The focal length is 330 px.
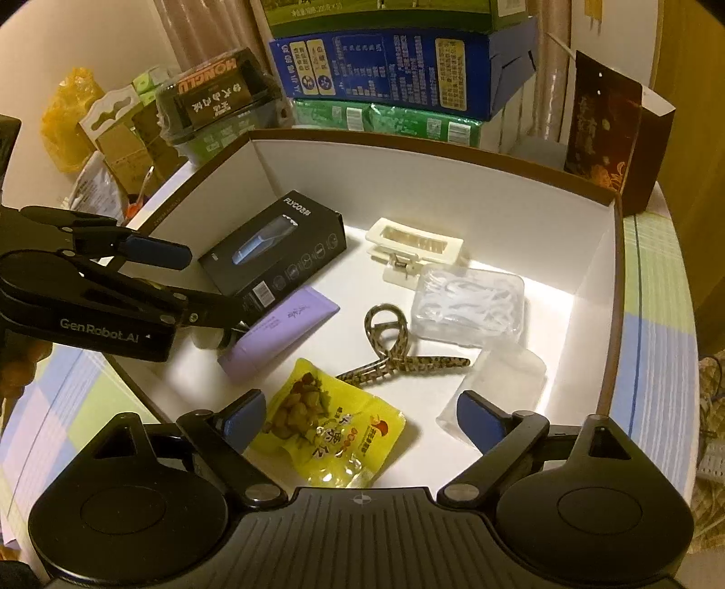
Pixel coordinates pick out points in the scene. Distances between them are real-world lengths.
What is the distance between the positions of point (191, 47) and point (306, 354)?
194.1 cm

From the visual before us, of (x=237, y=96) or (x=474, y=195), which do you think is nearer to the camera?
(x=474, y=195)

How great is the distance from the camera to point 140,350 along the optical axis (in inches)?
5.01

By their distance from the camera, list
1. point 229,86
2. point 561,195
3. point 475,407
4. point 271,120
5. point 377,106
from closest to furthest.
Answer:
point 475,407, point 561,195, point 377,106, point 229,86, point 271,120

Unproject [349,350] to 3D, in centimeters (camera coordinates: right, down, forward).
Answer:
(-1.0, 3.1, 28.0)

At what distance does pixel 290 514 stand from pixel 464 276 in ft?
0.795

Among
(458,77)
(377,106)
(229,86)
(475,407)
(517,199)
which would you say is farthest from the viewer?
(229,86)

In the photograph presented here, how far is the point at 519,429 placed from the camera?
3.18 inches

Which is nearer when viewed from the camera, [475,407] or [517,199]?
[475,407]

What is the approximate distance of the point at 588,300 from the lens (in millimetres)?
204

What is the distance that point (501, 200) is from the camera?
0.759 ft

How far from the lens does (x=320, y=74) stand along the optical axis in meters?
0.332

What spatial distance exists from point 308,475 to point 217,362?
0.475ft

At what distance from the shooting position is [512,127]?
1.133 ft

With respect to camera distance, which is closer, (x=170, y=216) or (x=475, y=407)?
(x=475, y=407)

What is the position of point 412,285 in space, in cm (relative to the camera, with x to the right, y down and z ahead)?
(4.5, -2.4, 29.7)

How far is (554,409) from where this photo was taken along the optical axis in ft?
0.637

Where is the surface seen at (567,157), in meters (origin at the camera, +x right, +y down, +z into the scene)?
(0.263, -0.197, 0.340)

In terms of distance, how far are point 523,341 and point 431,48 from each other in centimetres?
27.4

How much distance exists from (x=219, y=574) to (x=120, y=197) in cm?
132.4

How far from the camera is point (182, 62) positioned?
4.196 feet

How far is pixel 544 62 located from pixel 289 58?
1.009m

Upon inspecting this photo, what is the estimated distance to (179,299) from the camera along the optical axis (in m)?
0.140
